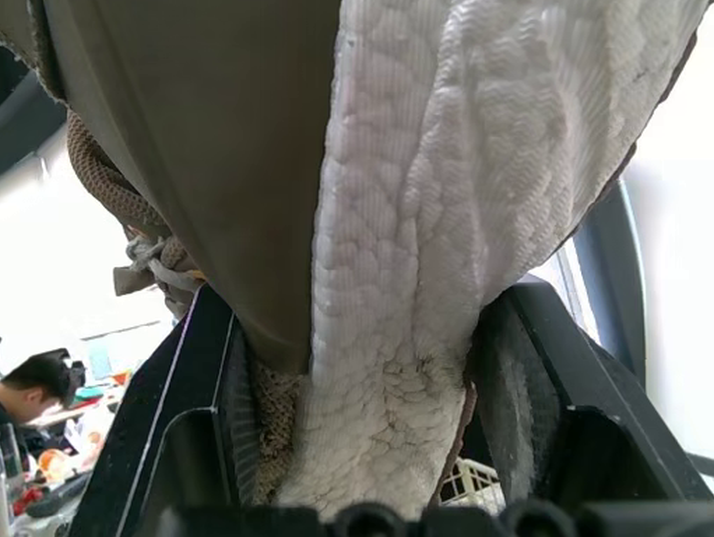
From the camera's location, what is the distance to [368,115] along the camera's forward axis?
6.0cm

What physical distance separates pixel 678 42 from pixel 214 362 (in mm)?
71

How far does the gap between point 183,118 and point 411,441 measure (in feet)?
0.221

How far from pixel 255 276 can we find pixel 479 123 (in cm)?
3.3

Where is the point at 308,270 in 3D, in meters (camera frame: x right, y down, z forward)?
(-0.006, 0.000, 0.069)

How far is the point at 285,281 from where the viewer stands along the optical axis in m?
0.070

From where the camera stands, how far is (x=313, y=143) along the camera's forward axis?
0.062m

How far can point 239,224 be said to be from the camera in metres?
0.066

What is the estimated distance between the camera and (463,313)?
0.258 ft

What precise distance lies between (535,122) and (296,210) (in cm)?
3.0

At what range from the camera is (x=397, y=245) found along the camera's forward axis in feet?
0.219

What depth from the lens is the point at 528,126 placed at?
6.3 cm

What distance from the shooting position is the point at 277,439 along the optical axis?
8.7 centimetres

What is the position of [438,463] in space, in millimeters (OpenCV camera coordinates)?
(15, 37, 104)

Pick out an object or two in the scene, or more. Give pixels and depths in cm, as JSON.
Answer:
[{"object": "sole", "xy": [424, 148], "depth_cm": 6.2}]
